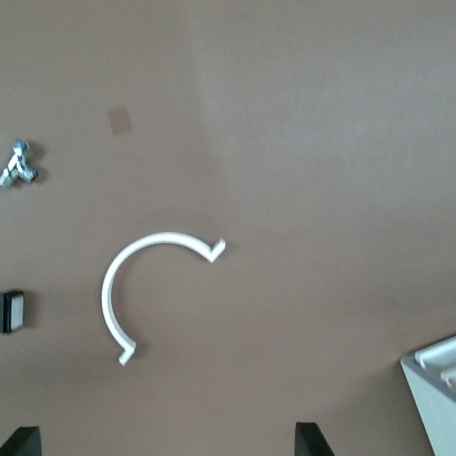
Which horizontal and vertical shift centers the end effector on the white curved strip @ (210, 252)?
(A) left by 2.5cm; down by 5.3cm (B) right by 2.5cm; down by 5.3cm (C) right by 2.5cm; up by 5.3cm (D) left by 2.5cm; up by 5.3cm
C
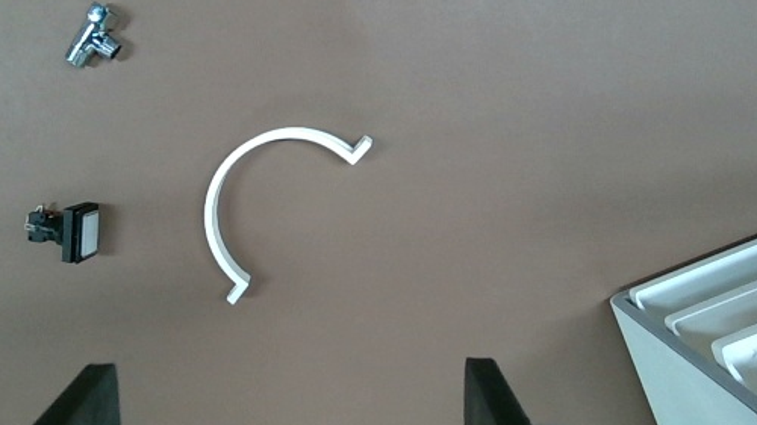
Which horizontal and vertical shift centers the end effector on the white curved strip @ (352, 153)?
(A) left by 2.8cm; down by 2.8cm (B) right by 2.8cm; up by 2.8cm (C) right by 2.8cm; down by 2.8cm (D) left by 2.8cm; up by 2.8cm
B
